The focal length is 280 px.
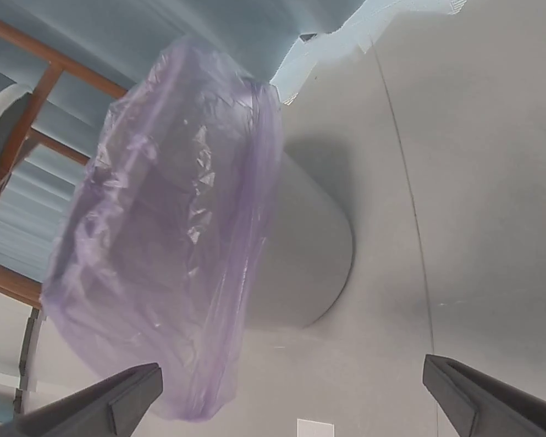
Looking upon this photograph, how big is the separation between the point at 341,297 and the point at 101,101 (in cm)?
70.4

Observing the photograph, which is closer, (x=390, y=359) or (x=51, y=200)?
(x=390, y=359)

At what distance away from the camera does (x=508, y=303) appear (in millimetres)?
175

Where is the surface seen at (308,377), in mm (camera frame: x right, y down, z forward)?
(36, 169, 275)

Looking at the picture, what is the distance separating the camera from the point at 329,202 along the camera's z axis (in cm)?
29.9

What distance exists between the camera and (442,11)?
343mm

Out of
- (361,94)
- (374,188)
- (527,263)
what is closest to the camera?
(527,263)

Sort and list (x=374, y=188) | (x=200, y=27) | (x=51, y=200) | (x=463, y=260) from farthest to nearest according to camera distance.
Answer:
(x=51, y=200) → (x=200, y=27) → (x=374, y=188) → (x=463, y=260)

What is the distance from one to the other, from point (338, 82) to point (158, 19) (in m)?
0.416

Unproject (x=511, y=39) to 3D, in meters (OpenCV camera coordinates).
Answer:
(0.289, -0.226, 0.244)

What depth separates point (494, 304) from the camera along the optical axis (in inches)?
7.22

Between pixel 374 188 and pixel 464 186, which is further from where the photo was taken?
pixel 374 188

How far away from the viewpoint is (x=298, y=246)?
0.240 meters

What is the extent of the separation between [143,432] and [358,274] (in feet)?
1.701

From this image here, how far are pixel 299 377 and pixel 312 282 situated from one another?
0.117m

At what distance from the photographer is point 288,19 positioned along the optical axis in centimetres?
50.8

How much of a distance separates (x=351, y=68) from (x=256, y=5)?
23.1cm

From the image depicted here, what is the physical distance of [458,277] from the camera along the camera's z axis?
0.213m

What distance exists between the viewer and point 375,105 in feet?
1.197

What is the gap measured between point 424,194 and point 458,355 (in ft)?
0.522

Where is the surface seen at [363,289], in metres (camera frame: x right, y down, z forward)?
(0.092, 0.072, 0.275)

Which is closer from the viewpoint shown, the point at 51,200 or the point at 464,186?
the point at 464,186

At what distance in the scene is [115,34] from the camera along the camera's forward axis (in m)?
0.493
